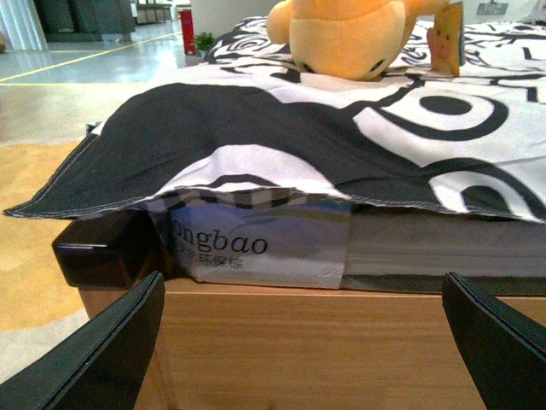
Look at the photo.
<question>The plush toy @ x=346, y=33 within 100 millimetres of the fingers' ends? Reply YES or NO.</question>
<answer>NO</answer>
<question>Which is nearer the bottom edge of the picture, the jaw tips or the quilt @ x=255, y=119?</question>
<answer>the jaw tips</answer>
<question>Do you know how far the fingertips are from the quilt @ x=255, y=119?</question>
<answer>13.5 centimetres</answer>
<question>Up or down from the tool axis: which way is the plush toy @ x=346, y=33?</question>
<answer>up</answer>
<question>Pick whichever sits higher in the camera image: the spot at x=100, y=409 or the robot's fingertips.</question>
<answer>the robot's fingertips</answer>
